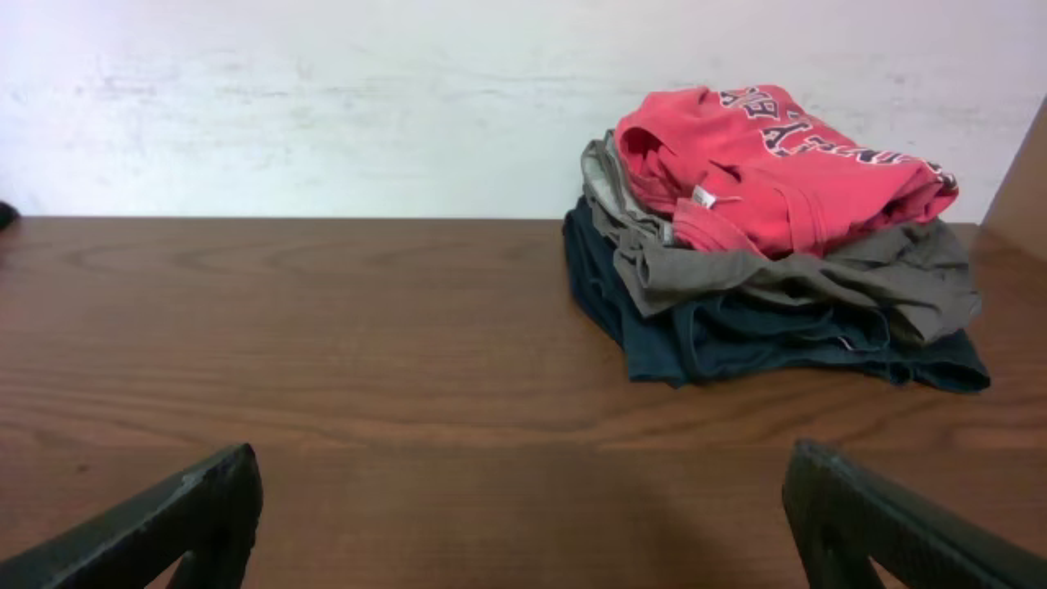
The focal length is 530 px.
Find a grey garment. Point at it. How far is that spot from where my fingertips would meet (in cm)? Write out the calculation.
Where the fingertips would meet: at (517, 487), depth: about 9.5 cm
Grey garment: at (900, 272), depth: about 34.8 cm
Ahead = object depth - fingertip depth = 34.8 - 9.5 = 25.3 cm
Right of the fingertips: about 25.3 cm
Down from the fingertips: about -4.8 cm
Total distance = sqrt(ahead^2 + right^2 + down^2) = sqrt(25.3^2 + 25.3^2 + (-4.8)^2) = 36.1 cm
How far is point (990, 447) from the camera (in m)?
0.325
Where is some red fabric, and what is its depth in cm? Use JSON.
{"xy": [736, 141], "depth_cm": 41.2}
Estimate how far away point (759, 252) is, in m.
0.330
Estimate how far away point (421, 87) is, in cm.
54.7
